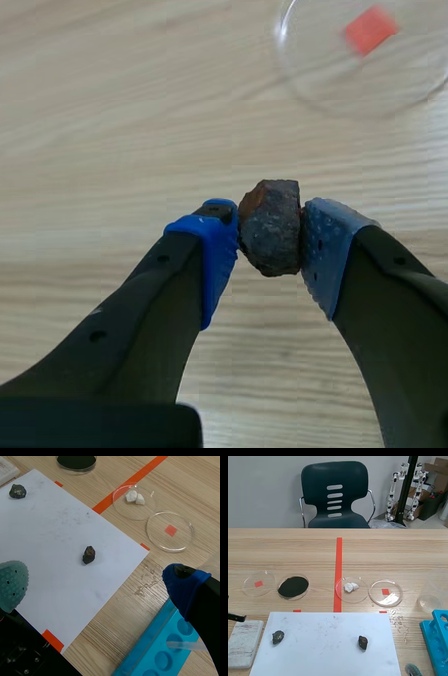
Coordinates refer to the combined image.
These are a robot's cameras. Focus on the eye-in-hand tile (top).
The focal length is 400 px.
Tip to tip, the mineral seen at (269, 225) measures about 34 millimetres.
The true width of the mineral seen at (269, 225) is 20 millimetres.
From the lens, the mineral seen at (269, 225) is about 131 millimetres away.
